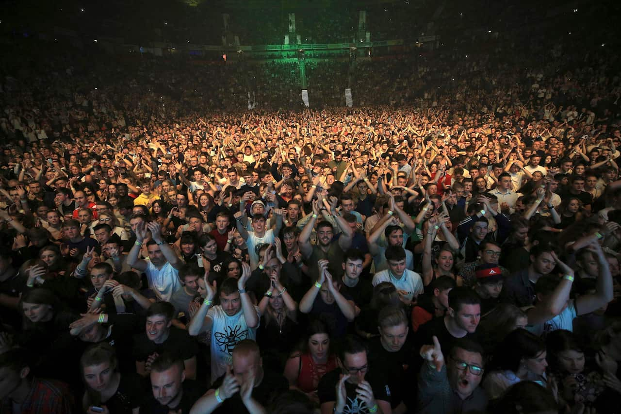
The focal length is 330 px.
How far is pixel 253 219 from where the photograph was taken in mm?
5031

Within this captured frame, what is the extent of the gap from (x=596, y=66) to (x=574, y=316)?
20.2m

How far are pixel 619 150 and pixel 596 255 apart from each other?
341 inches

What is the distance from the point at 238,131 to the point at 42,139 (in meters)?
8.67

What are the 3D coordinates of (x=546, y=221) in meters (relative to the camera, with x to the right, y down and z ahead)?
(3.46, 0.21, 4.78)

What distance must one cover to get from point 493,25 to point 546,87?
14217 mm

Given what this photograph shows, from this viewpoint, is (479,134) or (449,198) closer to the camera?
(449,198)

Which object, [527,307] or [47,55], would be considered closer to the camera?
[527,307]

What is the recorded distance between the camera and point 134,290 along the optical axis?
3.59 m

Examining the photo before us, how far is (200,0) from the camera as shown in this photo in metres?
37.2

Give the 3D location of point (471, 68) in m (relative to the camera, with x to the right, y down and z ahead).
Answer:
(13.33, -11.50, 27.05)

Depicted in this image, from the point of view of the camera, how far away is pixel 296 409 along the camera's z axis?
6.34 ft

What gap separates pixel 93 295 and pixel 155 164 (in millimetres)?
7878

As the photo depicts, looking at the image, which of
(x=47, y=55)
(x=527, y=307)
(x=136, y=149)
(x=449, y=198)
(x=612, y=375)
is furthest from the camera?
(x=47, y=55)

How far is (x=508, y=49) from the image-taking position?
25641 millimetres

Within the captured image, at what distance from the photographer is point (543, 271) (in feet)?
11.5

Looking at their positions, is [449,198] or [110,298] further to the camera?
[449,198]

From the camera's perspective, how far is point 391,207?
16.0 ft

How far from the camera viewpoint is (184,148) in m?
12.5

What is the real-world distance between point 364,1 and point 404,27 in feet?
22.9

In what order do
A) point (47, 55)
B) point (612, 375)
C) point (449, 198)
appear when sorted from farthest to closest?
1. point (47, 55)
2. point (449, 198)
3. point (612, 375)

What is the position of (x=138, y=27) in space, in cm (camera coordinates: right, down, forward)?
(-1702, -1771, 3219)

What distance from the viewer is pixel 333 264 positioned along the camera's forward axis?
178 inches
